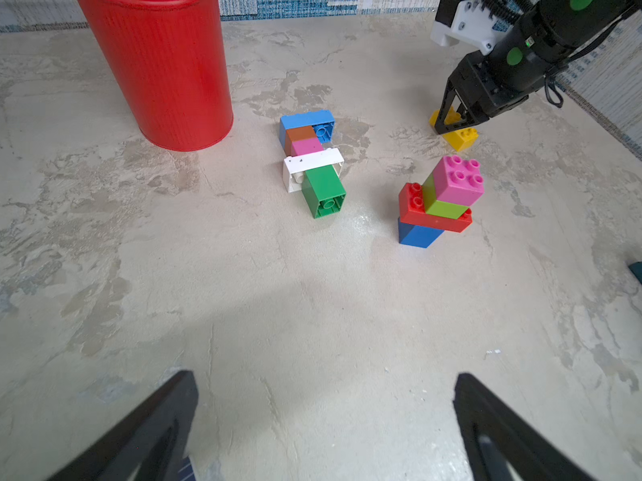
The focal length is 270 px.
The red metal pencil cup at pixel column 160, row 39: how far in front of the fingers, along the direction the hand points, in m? 0.194m
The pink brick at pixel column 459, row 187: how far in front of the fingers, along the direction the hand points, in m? 0.150m
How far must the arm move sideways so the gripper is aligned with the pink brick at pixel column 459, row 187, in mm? 107mm to the right
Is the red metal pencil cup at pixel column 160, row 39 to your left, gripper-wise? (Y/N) Y
